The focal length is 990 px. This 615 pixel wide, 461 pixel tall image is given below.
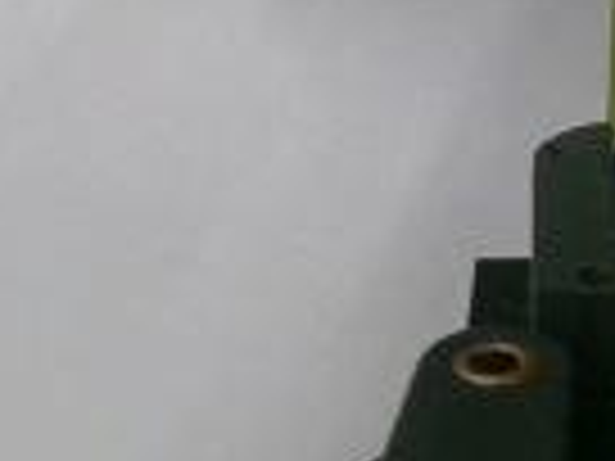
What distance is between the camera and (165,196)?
0.31 metres

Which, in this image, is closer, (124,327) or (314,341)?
(314,341)

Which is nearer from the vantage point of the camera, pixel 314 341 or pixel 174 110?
pixel 314 341

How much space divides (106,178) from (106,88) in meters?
0.04

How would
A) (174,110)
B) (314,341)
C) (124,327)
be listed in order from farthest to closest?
(174,110), (124,327), (314,341)

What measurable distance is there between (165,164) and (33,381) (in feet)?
0.23

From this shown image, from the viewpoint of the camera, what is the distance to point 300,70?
1.022ft

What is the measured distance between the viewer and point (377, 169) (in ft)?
0.91

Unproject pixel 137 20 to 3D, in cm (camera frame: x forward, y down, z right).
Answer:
(36.2, -7.4, -5.7)

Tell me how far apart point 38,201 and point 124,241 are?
0.04m

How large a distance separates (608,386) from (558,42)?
0.21m

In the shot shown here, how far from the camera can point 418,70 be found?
0.948ft

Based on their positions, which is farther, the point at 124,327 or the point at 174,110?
the point at 174,110

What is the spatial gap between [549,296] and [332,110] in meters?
0.22

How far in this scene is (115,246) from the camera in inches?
12.11

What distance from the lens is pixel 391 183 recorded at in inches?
10.68

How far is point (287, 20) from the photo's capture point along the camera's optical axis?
12.85 inches

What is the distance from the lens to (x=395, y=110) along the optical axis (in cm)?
28.5

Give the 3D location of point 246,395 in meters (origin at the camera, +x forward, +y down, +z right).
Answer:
(0.257, 0.041, -0.013)

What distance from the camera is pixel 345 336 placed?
0.25 metres

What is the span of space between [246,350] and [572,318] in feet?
0.63

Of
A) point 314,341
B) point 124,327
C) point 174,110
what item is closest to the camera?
point 314,341

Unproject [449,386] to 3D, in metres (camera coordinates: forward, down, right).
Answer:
(0.070, 0.011, 0.010)
